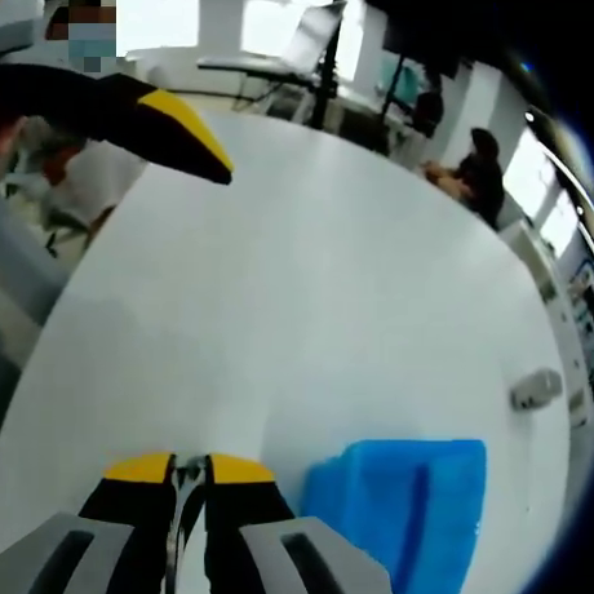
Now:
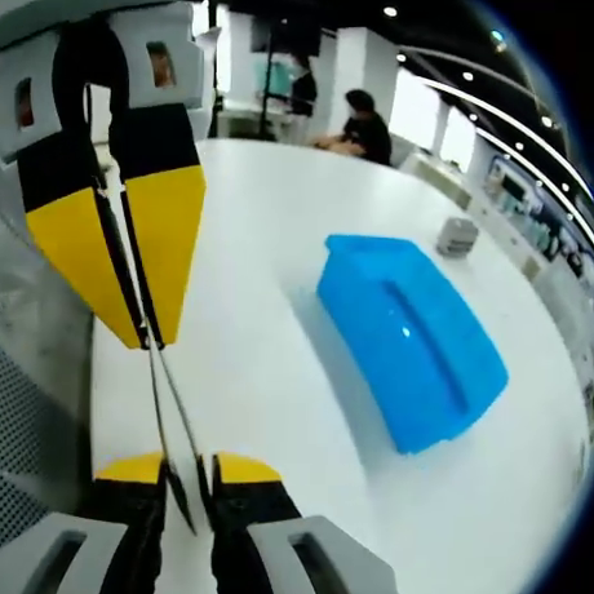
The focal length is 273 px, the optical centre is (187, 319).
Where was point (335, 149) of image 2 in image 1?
[444, 184]
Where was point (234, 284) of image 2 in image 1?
[194, 414]
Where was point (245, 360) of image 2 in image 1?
hidden
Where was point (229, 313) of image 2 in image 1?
hidden
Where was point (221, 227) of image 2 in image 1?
[241, 290]
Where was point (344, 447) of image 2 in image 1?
out of view
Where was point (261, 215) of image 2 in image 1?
[315, 280]
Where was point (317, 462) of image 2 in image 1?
out of view
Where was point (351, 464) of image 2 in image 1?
out of view
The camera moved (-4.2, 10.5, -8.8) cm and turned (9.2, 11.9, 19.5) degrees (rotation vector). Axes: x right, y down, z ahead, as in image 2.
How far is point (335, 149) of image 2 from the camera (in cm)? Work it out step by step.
Same point in image 1: (444, 184)
Lens distortion: too large to triangulate
Depth by eye ≈ 143.6 cm
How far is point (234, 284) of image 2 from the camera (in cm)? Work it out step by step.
Same point in image 1: (194, 414)
Lens distortion: small
With the camera's turn undone = (194, 414) rotated by (-9.2, -11.9, -19.5) degrees = (178, 468)
Shift in y = 468 - 284 = 184 px
Pixels from centre = 468 - 319 = 149 px
Depth = (focal length · move down - pixels from centre · move ahead) / shift = (273 · 10.5 - 149 · (-8.8)) / 184 = (2866.5 - (-1311.2)) / 184 = 4177.7 / 184 = 22.7 cm
